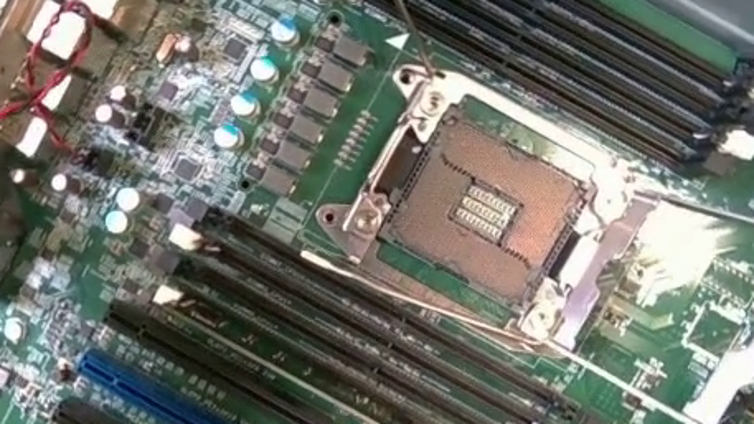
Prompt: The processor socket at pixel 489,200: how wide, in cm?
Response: 5.9 centimeters

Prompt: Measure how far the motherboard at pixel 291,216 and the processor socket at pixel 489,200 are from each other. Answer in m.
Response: 0.070 meters

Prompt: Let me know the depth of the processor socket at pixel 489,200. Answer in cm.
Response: 22.8 centimeters

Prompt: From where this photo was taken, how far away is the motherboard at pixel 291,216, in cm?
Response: 23.3 centimeters

